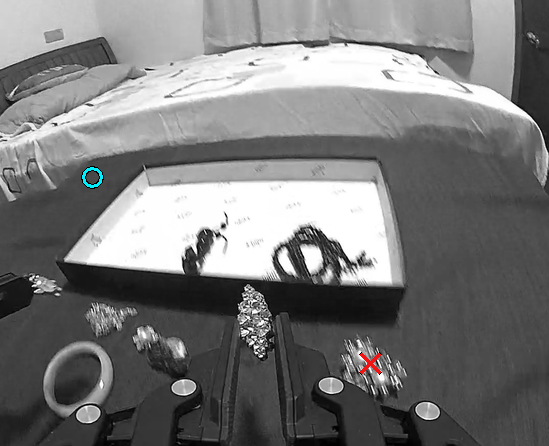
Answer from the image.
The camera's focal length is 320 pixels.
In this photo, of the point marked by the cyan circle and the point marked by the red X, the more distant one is the point marked by the cyan circle.
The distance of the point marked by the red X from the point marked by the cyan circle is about 59.0 cm.
